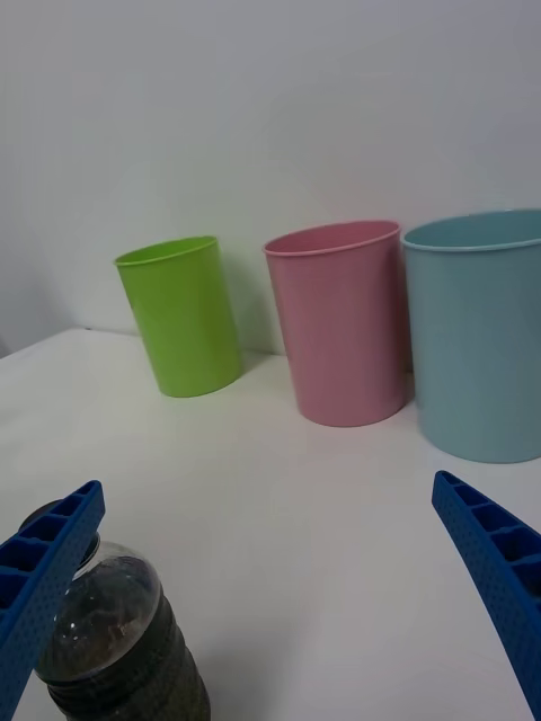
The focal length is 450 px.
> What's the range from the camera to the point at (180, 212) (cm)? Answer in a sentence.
The point at (180, 212) lies at roughly 77.1 cm from the camera.
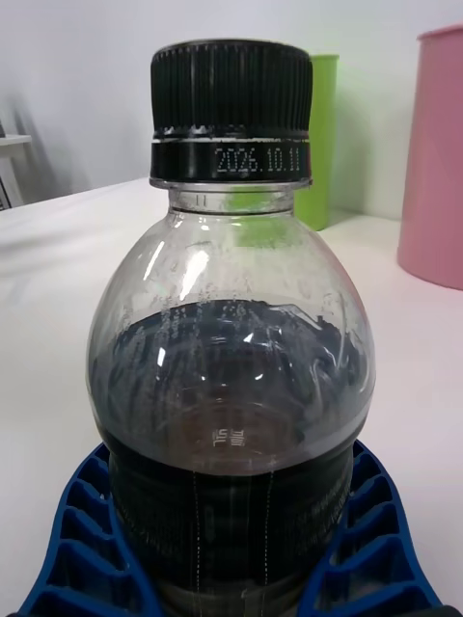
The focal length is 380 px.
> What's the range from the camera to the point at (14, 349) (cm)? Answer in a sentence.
The point at (14, 349) lies at roughly 36.1 cm from the camera.
